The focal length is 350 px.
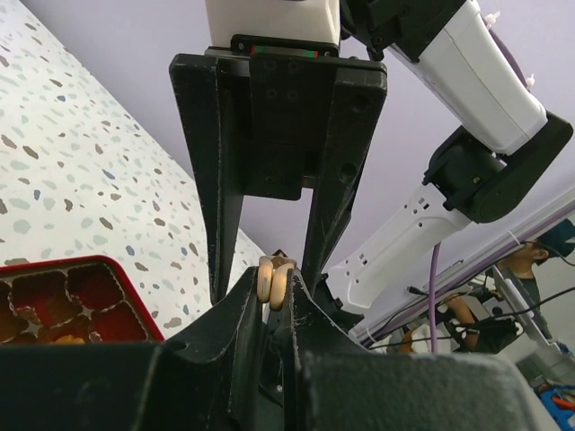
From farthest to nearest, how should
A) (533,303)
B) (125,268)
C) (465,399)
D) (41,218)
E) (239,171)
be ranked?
(533,303), (125,268), (41,218), (239,171), (465,399)

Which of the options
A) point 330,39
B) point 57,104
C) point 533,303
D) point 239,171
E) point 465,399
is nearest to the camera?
point 465,399

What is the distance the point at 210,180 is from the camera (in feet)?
0.572

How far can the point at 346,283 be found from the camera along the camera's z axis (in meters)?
0.471

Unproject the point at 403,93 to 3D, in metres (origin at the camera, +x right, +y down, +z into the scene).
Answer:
(0.220, -0.248, 0.693)

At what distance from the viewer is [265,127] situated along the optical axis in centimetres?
18.2

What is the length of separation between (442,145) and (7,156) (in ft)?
1.656

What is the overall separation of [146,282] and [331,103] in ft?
1.206

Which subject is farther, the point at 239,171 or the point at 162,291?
the point at 162,291

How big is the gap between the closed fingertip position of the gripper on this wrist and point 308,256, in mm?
34

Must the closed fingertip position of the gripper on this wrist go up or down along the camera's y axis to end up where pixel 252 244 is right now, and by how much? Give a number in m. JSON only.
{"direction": "down", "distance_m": 0.032}

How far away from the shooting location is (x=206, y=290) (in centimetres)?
51.6

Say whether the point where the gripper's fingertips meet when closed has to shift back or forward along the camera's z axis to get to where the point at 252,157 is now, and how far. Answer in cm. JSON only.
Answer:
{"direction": "forward", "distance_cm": 5.6}

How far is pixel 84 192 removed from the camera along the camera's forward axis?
17.64 inches

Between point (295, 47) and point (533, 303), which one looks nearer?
point (295, 47)

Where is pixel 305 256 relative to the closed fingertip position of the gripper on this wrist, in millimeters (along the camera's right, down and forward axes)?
(14, -5, 31)

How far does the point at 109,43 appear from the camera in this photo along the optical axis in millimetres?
695

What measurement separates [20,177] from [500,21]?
2.536ft

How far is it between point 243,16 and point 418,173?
654 mm

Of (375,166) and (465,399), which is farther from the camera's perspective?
(375,166)

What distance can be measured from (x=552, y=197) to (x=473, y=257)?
0.194 m

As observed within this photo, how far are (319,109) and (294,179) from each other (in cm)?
5.4

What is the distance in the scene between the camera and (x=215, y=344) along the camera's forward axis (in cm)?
7.3

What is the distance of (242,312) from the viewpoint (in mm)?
98

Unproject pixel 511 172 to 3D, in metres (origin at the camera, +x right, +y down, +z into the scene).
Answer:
(0.228, -0.048, 0.362)

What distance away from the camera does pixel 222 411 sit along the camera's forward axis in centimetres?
7.3

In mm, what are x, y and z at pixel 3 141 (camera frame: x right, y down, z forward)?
(-333, -88, 397)
